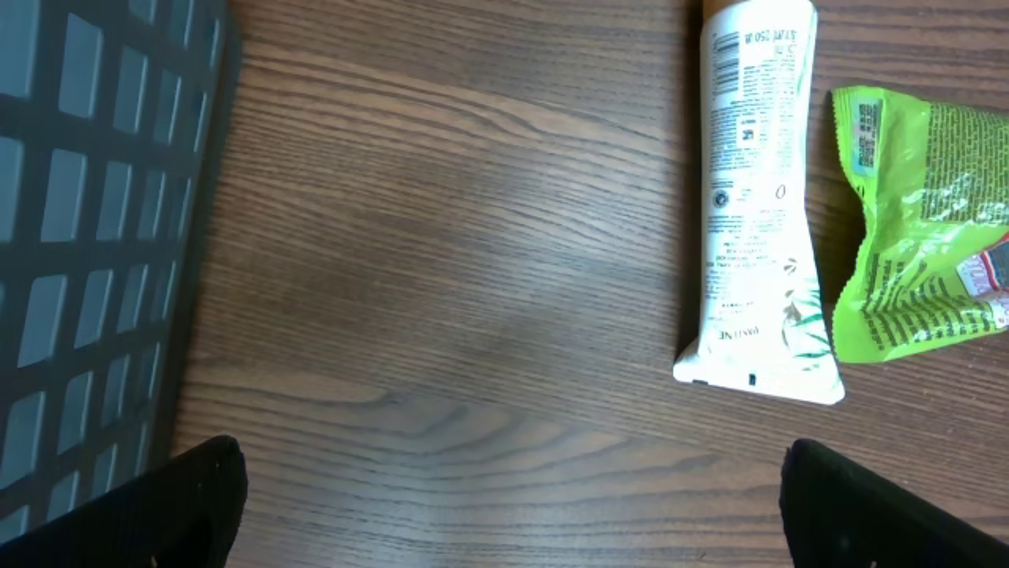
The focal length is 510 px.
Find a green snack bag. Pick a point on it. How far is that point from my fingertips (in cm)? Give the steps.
Where the fingertips would meet: pixel (502, 467), depth ≈ 9.5 cm
Green snack bag: pixel (923, 300), depth ≈ 25.6 cm
Ahead = object depth - fingertip depth = 25.6 - 9.5 = 16.1 cm
Right of the fingertips ≈ 21.1 cm
Down from the fingertips ≈ -2.6 cm
Distance = √(ahead² + right² + down²) = √(16.1² + 21.1² + (-2.6)²) = 26.7 cm
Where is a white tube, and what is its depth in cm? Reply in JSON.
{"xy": [759, 352], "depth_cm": 24.1}
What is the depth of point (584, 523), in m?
0.29
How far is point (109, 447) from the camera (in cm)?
20.3
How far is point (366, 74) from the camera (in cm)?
26.3
